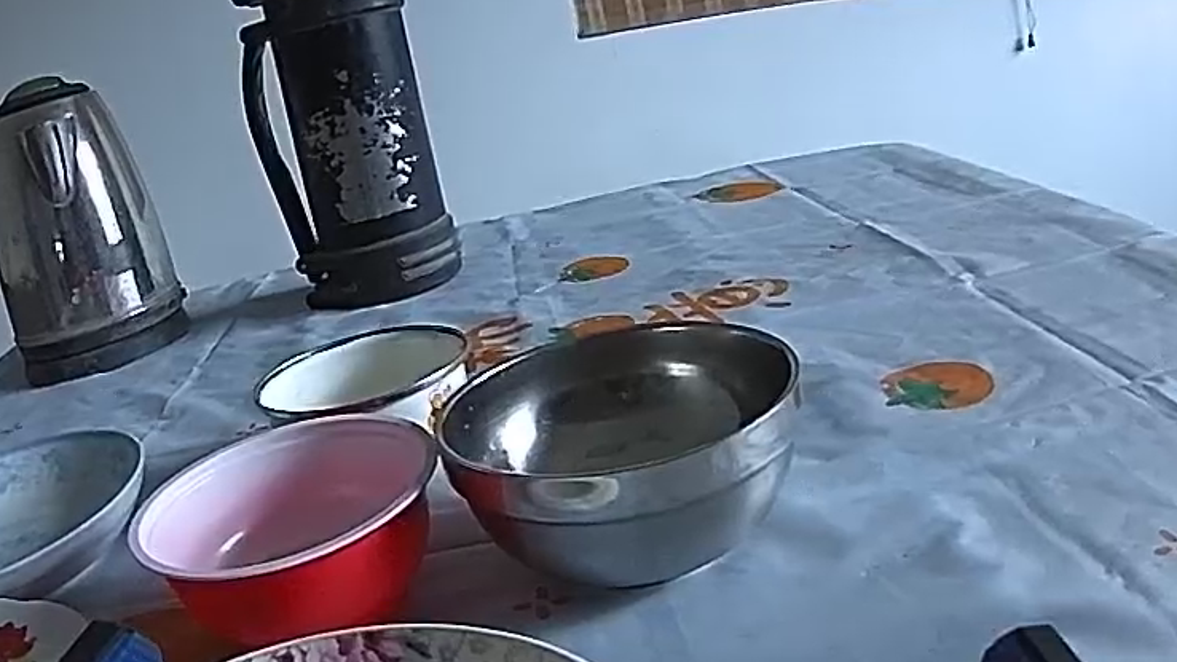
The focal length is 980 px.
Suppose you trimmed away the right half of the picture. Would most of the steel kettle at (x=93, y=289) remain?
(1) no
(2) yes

2

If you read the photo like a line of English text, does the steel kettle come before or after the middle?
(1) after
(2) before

2

